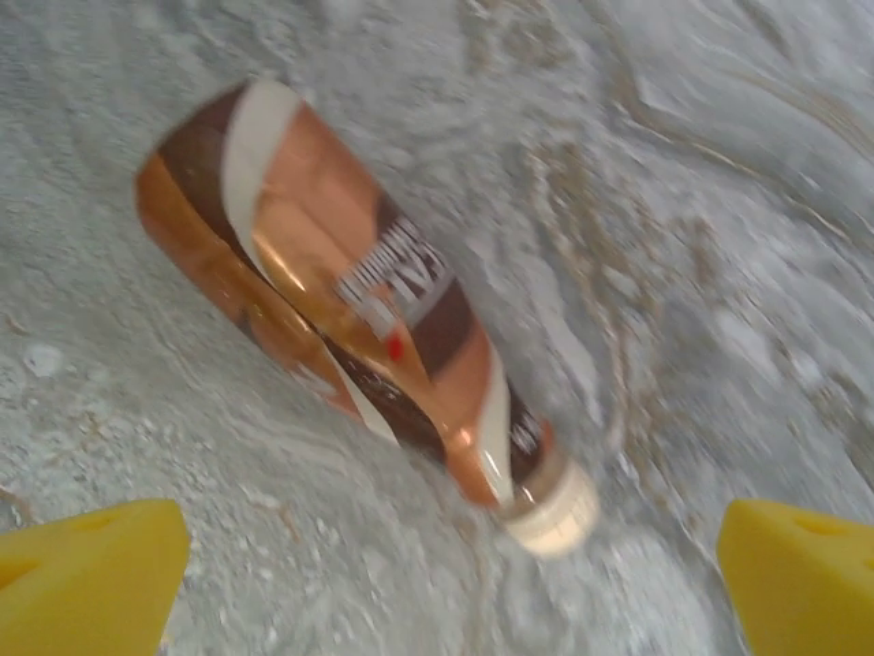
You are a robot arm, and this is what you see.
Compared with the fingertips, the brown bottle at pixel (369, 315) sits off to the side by 2.1 centimeters left.
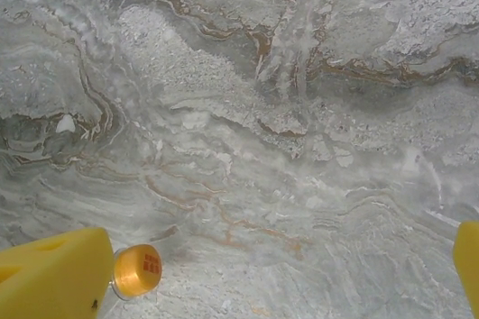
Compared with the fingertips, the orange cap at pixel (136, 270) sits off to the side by 8.9 centimeters left.
